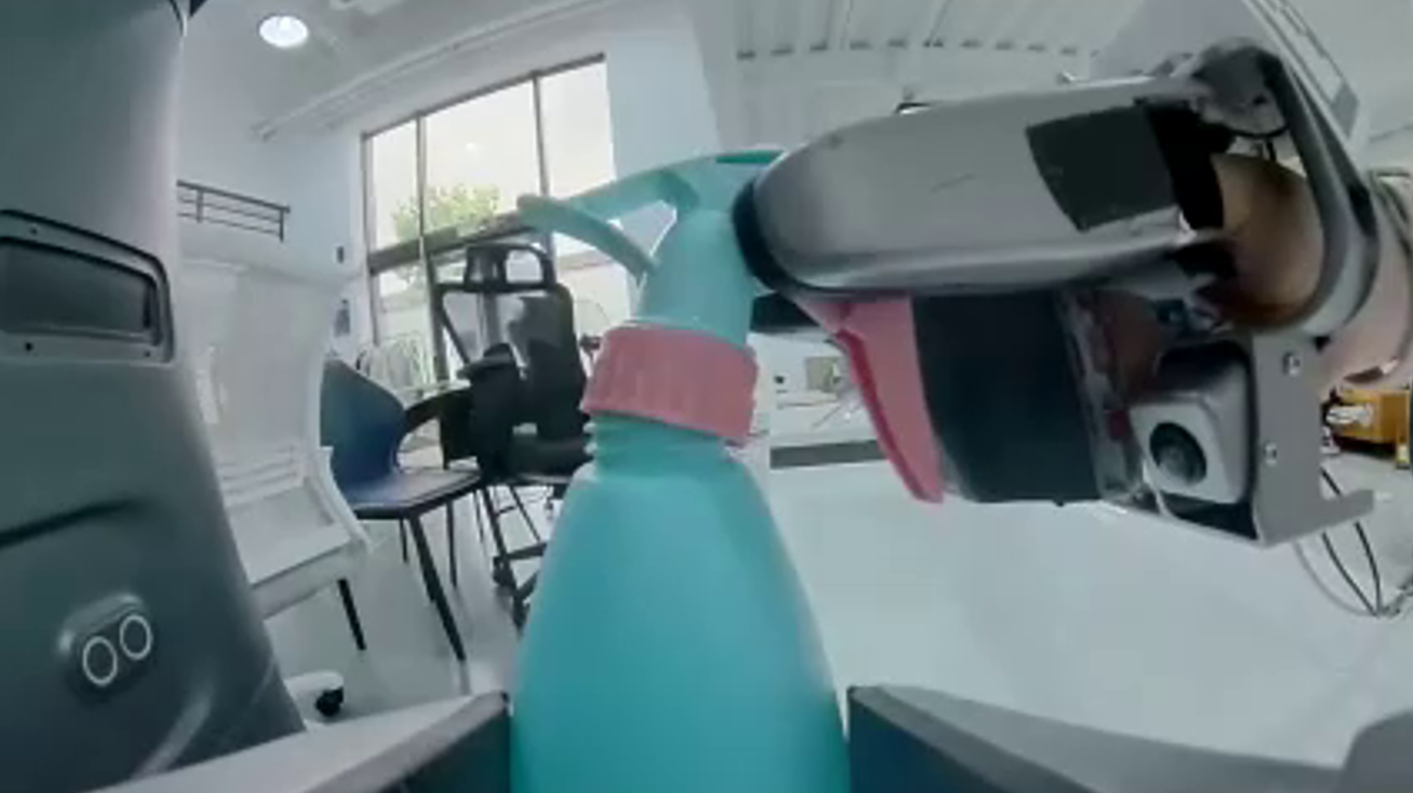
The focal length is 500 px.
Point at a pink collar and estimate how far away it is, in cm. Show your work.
Pixel: (671, 388)
Edge pixels: (593, 365), (754, 394)
Size in the image = √((754 - 593)² + (394 - 365)²) = 164 px
True size ≈ 3.2 cm
Distance = focal length · true size / size in the image = 500 · 3.2 / 164 = 9.8 cm
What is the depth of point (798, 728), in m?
0.091
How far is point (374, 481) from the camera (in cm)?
132.7
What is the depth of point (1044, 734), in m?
0.067
